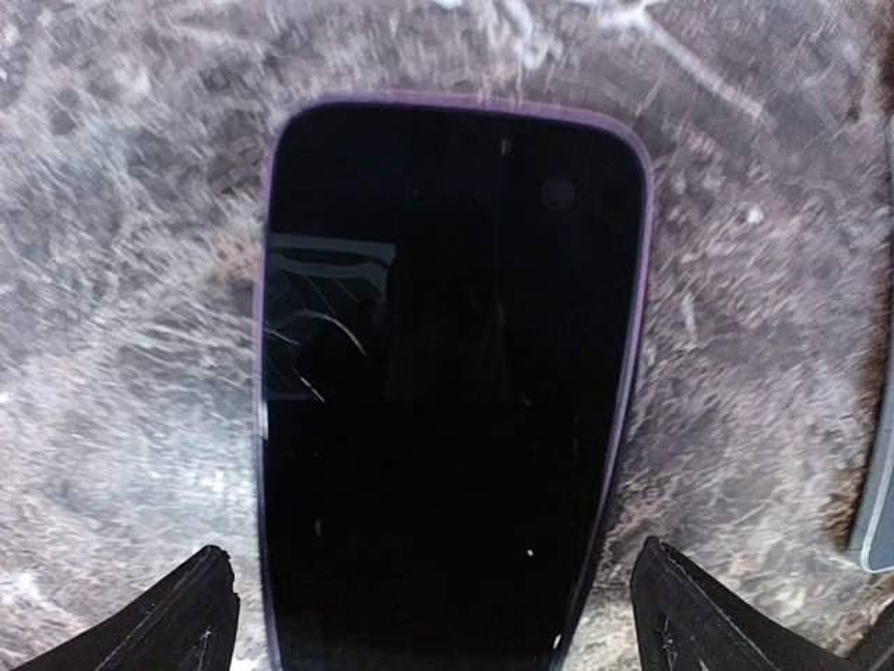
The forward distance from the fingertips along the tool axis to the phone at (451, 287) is 2.2 cm.
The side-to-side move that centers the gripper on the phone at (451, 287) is 0.3 cm right.
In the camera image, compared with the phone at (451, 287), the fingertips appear lower.
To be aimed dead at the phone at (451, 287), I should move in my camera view up.
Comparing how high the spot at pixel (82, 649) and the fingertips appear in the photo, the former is lower.
